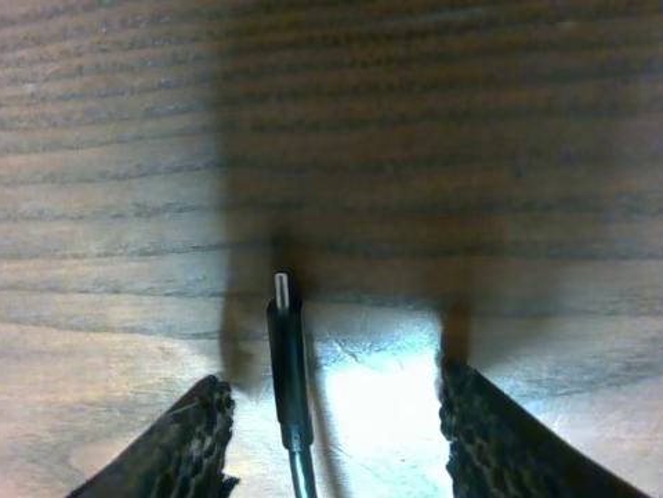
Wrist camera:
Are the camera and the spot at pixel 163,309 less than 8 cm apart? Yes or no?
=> No
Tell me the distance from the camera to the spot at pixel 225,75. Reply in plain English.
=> The spot at pixel 225,75 sits about 7.6 cm away.
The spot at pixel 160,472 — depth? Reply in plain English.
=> Roughly 7.1 cm.
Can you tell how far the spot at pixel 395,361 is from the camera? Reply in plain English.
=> 9.5 cm from the camera.
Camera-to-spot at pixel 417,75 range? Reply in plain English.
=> That's 7.2 cm.
